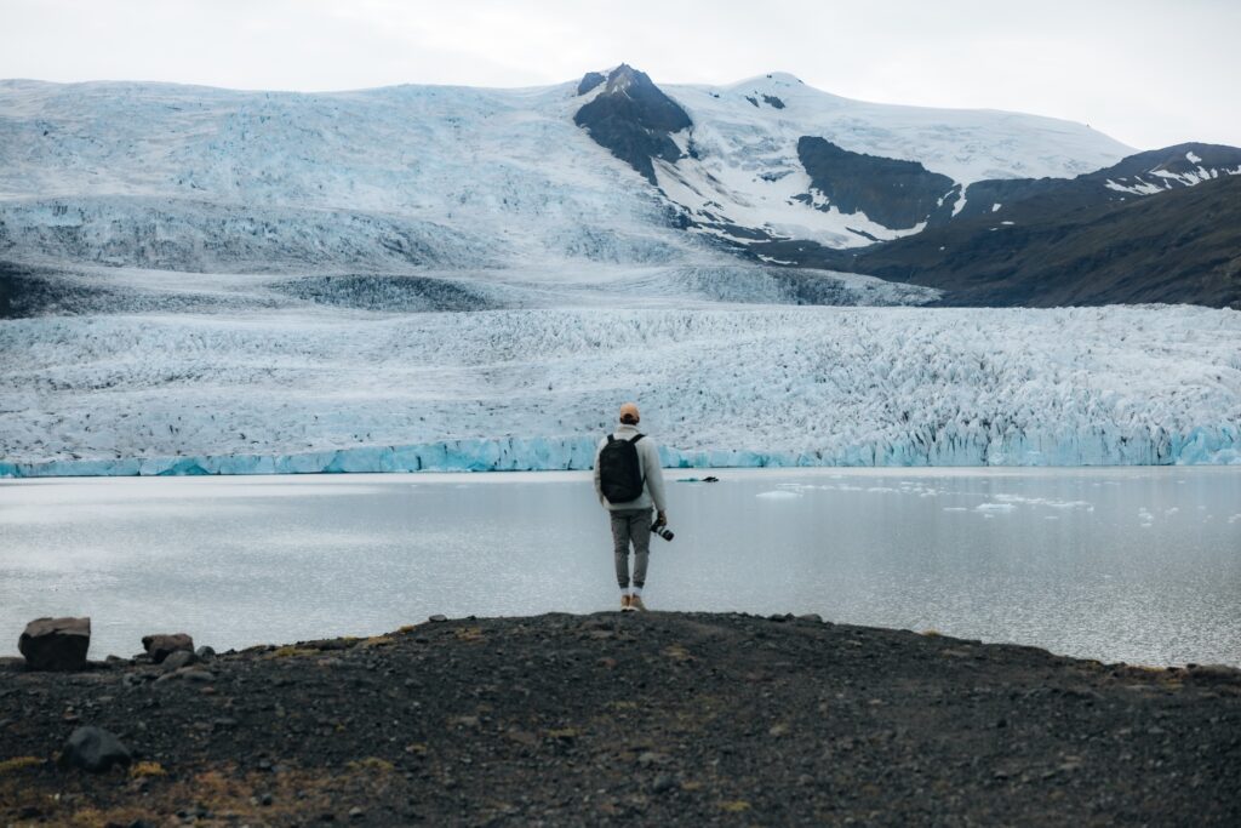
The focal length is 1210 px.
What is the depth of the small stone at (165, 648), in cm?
720.7
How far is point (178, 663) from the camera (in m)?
6.609
